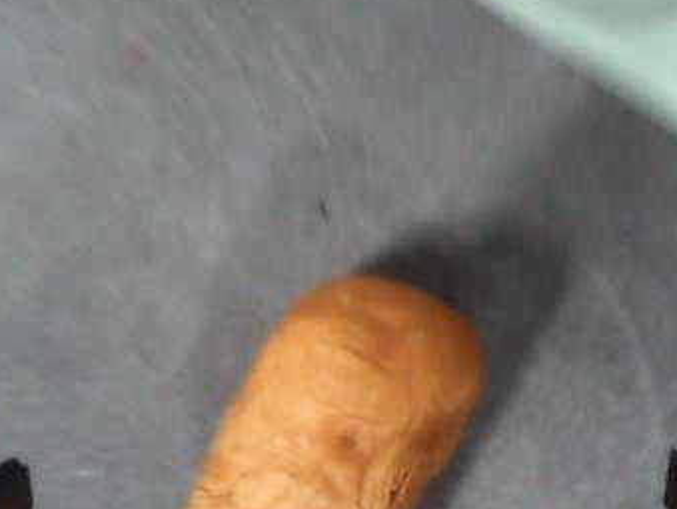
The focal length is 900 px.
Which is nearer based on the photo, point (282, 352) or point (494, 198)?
point (282, 352)

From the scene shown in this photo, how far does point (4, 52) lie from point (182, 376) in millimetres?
101

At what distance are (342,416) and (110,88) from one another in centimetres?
11.5

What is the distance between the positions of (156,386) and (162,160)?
0.061 metres

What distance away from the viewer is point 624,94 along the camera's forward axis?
218 millimetres

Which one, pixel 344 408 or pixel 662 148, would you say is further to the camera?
pixel 662 148

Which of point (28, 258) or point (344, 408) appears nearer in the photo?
point (344, 408)

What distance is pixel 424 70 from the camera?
0.746 ft

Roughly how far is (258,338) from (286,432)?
0.169 ft

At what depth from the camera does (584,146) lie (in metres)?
0.221

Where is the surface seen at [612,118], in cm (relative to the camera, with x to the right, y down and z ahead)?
(6.7, -3.3, 21.9)

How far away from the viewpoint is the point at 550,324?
22.3 centimetres

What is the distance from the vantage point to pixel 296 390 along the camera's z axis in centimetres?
19.1

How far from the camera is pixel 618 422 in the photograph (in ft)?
0.724

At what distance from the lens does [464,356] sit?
195 mm

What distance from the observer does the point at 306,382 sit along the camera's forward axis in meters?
0.190

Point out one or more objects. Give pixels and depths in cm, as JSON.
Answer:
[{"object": "potato", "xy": [332, 484], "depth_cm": 18.6}]

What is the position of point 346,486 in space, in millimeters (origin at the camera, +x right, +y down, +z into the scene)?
(2, 48, 186)
